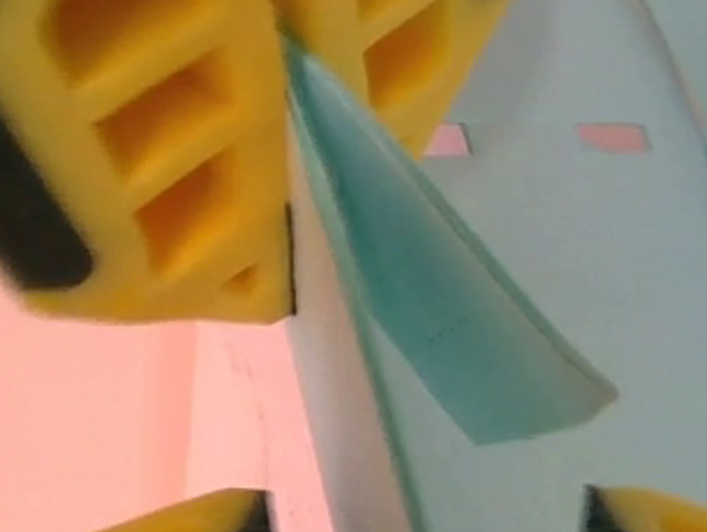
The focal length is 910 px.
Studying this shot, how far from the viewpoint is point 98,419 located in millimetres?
390

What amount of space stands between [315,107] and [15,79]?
0.029 m

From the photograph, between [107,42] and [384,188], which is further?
[384,188]

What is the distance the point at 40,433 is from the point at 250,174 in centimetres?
32.8

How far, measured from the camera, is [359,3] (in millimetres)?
76

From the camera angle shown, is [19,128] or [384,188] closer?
[19,128]

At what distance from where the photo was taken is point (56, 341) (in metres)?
0.378

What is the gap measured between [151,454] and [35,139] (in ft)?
1.192

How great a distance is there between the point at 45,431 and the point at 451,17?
1.097 feet

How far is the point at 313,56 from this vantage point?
0.244 feet

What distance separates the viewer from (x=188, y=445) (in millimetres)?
409

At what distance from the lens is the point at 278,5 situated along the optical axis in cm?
7.3

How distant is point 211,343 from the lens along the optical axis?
386 millimetres

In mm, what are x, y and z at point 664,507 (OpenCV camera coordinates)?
(29, 22, 84)

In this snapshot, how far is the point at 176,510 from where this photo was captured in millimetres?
88

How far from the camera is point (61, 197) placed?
6.2cm

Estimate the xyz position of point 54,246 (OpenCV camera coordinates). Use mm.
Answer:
(-21, -1, 65)

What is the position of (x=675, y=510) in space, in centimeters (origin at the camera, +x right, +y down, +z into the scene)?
(3.0, 2.2, 8.4)

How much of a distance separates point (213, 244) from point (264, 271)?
0.011 m

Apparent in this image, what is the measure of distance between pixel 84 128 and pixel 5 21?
0.010 m
